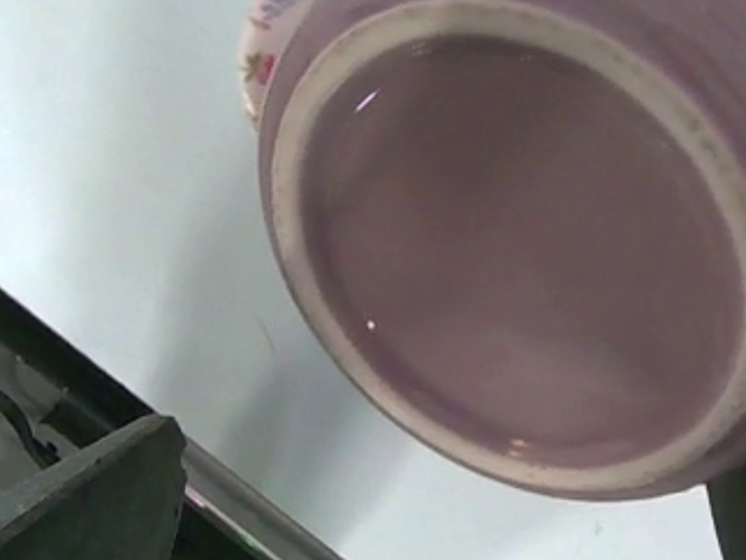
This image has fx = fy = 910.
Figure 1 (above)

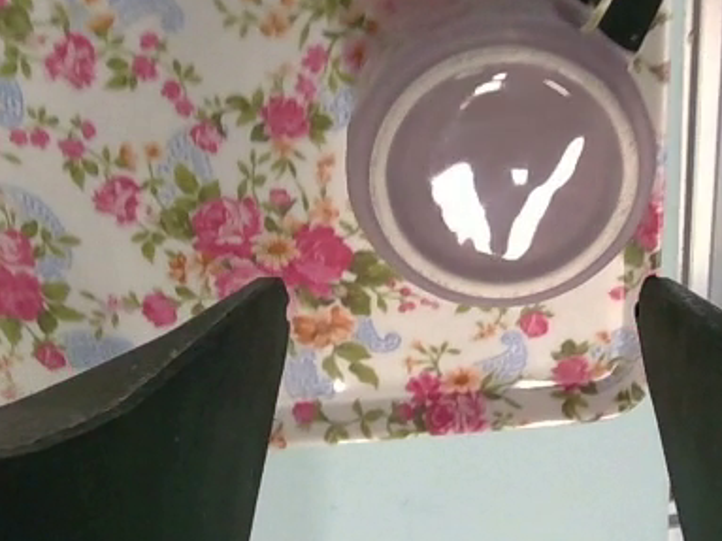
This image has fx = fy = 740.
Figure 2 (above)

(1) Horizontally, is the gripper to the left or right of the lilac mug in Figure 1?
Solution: left
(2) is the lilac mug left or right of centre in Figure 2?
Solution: right
